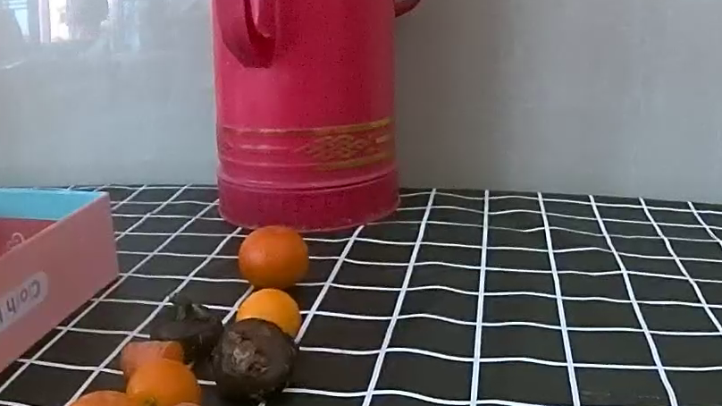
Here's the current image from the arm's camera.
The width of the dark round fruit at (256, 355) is 3.6cm.
